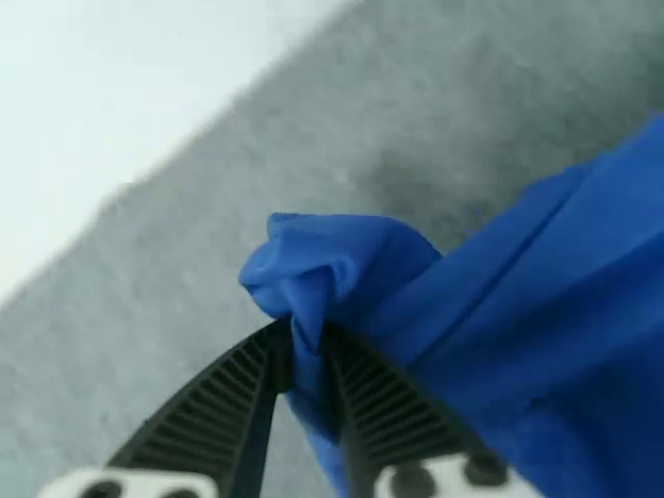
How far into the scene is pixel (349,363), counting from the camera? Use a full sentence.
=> Pixel (349,363) sits 0.114 m from the camera.
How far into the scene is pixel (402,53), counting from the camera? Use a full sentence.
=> Pixel (402,53) sits 0.259 m from the camera.
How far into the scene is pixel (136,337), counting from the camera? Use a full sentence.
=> Pixel (136,337) sits 0.284 m from the camera.
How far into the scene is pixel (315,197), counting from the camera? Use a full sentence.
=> Pixel (315,197) sits 0.256 m from the camera.
